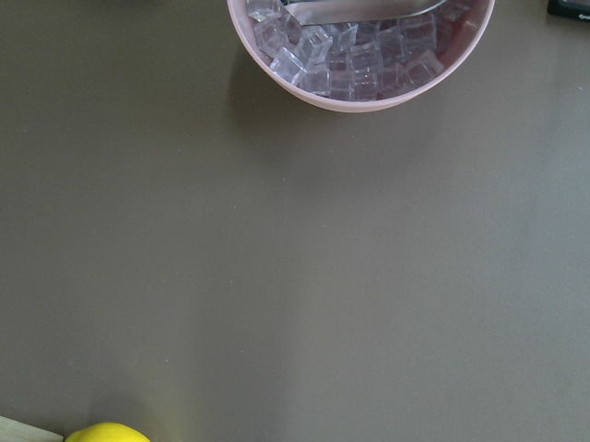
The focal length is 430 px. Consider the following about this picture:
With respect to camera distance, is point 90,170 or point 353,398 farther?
point 90,170

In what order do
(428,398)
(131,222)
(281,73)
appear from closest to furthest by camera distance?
(281,73) < (428,398) < (131,222)

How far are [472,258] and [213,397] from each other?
268 millimetres

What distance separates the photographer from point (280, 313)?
0.392 metres

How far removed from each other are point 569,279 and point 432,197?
0.140 m

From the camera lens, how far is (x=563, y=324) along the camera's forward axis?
0.376 metres

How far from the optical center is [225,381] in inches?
15.38

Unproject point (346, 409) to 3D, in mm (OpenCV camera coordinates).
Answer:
(45, 170, 382)

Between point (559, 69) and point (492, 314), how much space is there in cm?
23.4

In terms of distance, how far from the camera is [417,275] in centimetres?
38.7

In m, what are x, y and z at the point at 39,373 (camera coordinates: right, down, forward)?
(-0.243, 0.146, 0.401)

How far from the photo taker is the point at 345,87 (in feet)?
1.141

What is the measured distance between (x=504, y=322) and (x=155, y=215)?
33.5 centimetres

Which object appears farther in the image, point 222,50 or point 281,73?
point 222,50

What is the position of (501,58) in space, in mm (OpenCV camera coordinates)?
(192, -151, 397)

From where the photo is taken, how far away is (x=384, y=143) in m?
0.398

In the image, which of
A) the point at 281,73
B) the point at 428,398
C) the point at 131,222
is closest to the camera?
the point at 281,73

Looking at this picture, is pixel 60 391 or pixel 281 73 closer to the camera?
pixel 281 73

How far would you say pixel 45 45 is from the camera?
1.394 feet

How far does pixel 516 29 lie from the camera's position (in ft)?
1.306

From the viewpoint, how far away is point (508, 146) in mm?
390

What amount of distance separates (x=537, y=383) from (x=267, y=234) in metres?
0.274

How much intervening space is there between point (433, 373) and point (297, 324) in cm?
12.9
